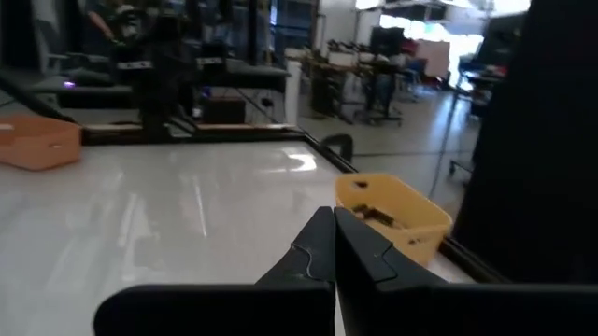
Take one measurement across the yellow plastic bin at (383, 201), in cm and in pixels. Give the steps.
Real size ≈ 16.4 cm
Edges: (345, 174), (439, 243)
Size in the image = sqrt((439 - 345)^2 + (243 - 174)^2) = 117 px
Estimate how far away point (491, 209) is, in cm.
140.5
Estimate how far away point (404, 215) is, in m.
0.448
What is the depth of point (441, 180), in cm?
284.1
